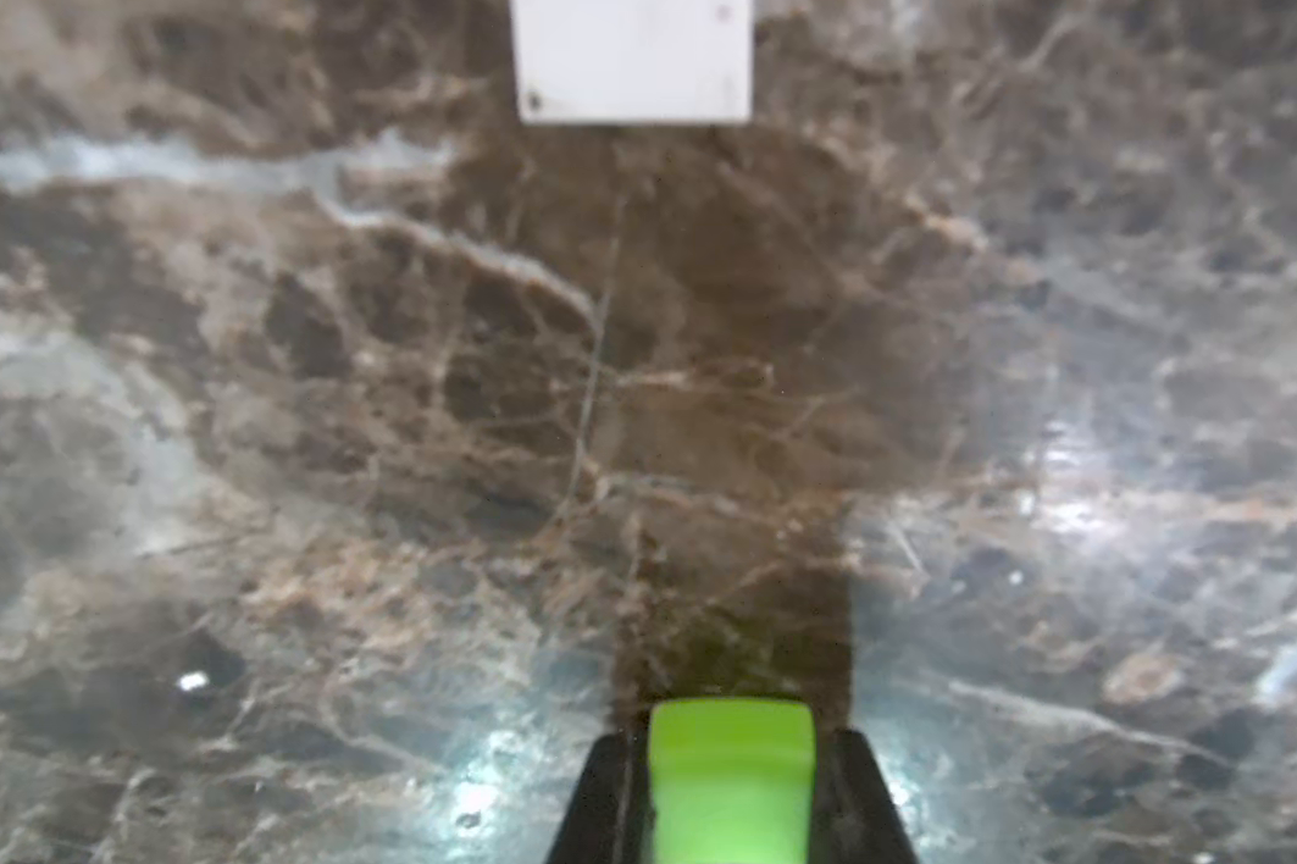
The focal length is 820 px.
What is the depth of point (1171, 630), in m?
0.092
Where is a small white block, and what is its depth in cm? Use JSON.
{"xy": [665, 31], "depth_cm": 6.0}
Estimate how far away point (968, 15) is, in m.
0.067
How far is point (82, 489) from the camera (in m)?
0.085
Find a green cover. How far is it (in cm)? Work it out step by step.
Location: (730, 753)
Edge pixels: (650, 783), (811, 785)
Apparent span = sqrt((811 - 650)^2 + (785 - 783)^2) = 161 px
Actual span: about 1.7 cm
Distance from the camera = focal length * actual span / apparent span = 820 * 1.7 / 161 = 8.7 cm
